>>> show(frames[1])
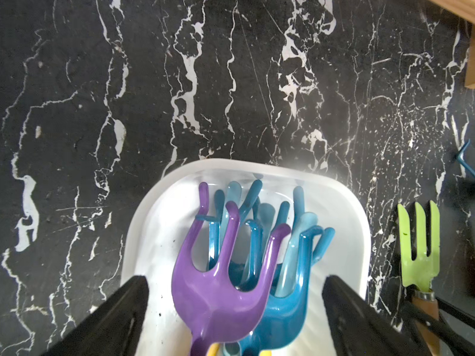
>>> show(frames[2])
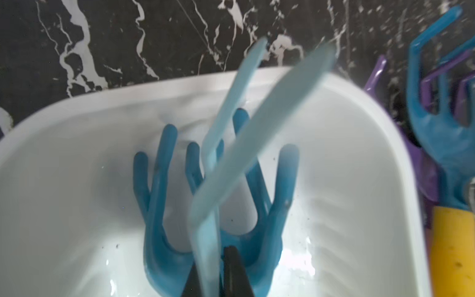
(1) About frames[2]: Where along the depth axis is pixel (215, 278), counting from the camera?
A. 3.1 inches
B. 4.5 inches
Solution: A. 3.1 inches
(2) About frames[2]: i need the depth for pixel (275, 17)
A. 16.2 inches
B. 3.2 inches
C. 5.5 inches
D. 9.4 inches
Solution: C. 5.5 inches
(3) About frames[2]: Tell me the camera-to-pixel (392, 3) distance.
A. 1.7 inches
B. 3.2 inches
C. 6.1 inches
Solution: C. 6.1 inches
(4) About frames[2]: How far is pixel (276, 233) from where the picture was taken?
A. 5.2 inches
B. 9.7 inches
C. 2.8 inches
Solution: A. 5.2 inches
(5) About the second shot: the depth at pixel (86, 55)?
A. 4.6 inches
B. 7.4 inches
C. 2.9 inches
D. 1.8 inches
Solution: A. 4.6 inches
